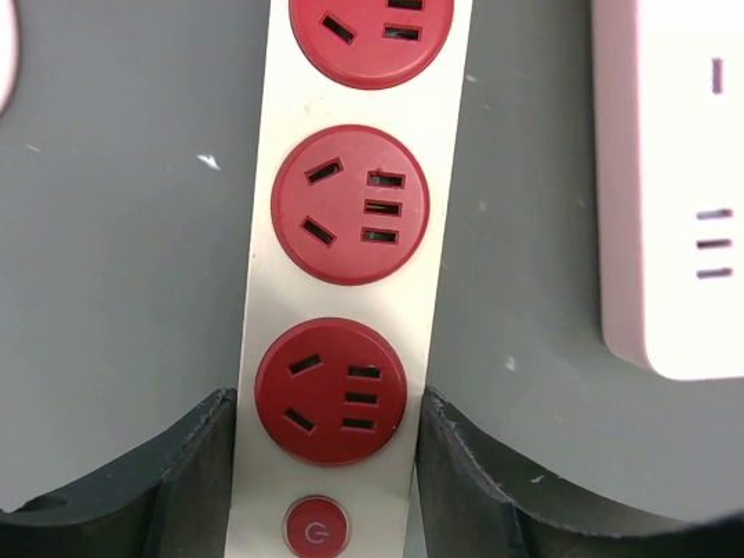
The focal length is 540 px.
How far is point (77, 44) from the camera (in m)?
0.162
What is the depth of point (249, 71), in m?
0.155
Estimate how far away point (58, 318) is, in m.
0.174
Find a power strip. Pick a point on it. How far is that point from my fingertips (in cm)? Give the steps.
Where the fingertips would meet: at (325, 402), depth ≈ 14.9 cm
Power strip: at (365, 75), depth ≈ 12.0 cm
Ahead = object depth - fingertip depth = 12.0 - 14.9 = -2.9 cm
Right of the fingertips ≈ 0.9 cm
Down from the fingertips ≈ -7.7 cm
Straight-line distance = √(ahead² + right² + down²) = √((-2.9)² + 0.9² + (-7.7)²) = 8.3 cm
